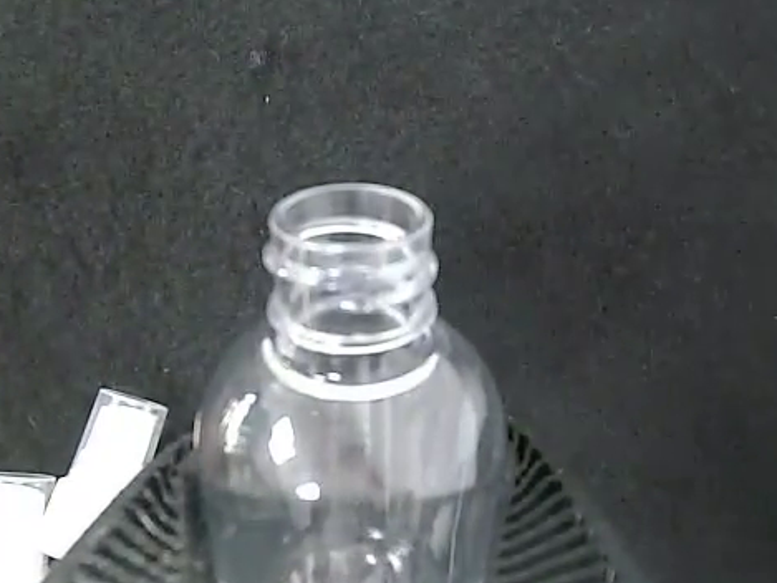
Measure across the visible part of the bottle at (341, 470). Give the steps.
True span ≈ 4.7 cm
Endpoints: (200, 480), (506, 460)
Span in the image = √((506 − 200)² + (480 − 460)²) = 307 px
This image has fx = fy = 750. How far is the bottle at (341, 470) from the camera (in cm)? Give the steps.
Distance = focal length × true span ÷ span in the image = 750 × 4.7 ÷ 307 = 11.5 cm
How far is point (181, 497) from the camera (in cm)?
11.7
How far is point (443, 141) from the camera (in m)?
0.196
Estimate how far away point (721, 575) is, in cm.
17.6
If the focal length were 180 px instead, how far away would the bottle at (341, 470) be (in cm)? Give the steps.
Distance = focal length × true span ÷ span in the image = 180 × 4.7 ÷ 307 = 2.8 cm
